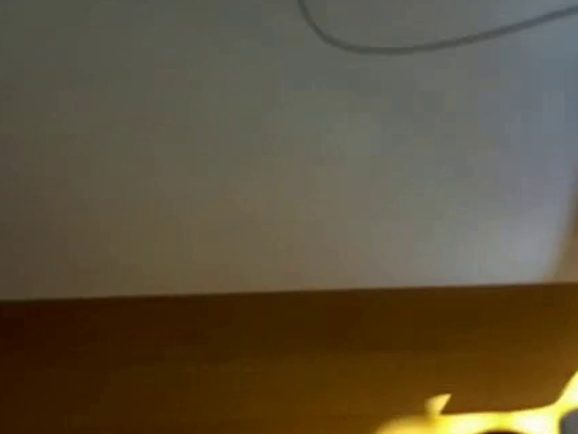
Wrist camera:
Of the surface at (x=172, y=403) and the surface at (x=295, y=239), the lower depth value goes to the surface at (x=295, y=239).
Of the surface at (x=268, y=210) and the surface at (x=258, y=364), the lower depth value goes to the surface at (x=268, y=210).
